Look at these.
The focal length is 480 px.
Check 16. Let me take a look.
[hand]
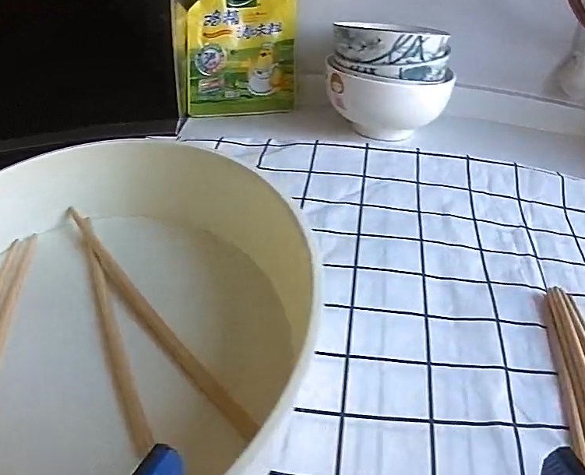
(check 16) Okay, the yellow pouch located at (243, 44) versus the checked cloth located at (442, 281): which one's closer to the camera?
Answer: the checked cloth
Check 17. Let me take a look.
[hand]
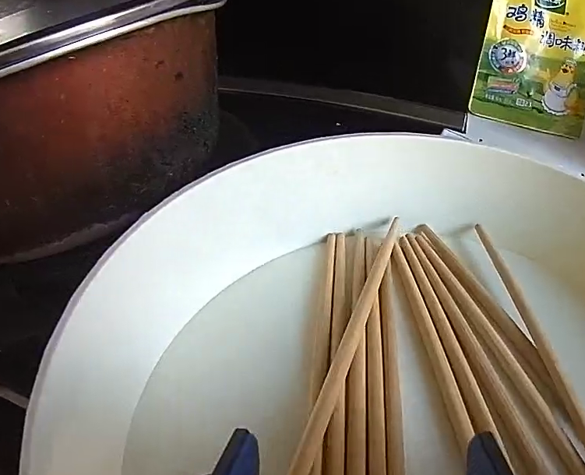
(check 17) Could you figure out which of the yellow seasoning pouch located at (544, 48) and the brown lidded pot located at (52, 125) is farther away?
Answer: the yellow seasoning pouch
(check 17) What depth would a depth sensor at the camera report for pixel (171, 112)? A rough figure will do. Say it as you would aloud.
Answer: twenty centimetres
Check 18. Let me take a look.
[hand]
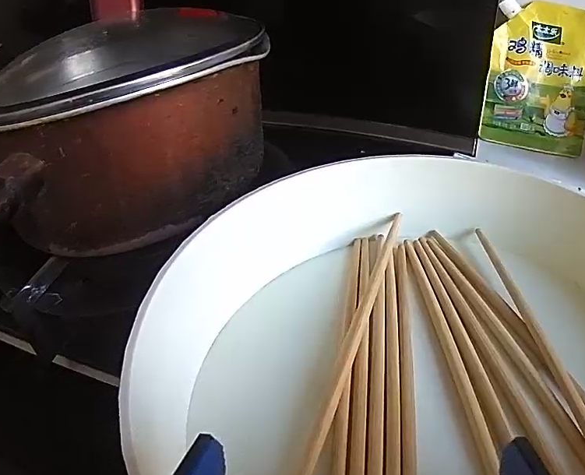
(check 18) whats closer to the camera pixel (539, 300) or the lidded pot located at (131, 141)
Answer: the lidded pot located at (131, 141)
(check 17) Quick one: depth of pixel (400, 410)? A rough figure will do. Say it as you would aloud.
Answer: eighteen centimetres
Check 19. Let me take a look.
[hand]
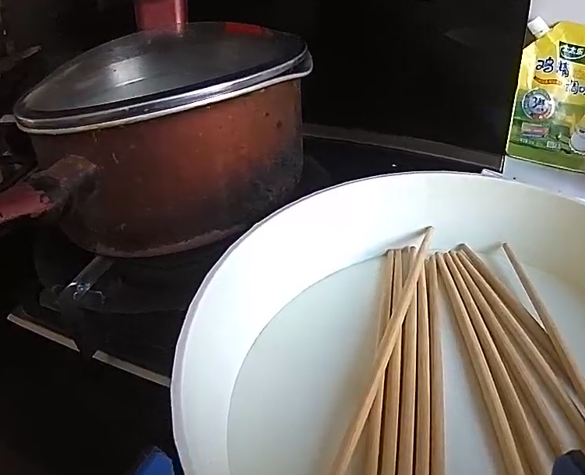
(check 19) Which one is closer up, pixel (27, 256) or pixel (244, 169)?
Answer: pixel (244, 169)
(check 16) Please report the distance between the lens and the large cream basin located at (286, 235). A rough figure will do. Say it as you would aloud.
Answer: twenty-four centimetres
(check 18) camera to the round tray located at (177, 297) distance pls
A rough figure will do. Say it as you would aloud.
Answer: twenty-two centimetres
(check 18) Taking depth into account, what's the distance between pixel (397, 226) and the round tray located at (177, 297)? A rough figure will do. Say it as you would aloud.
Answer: fifteen centimetres
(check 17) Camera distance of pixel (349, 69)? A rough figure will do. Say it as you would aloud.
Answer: forty-three centimetres
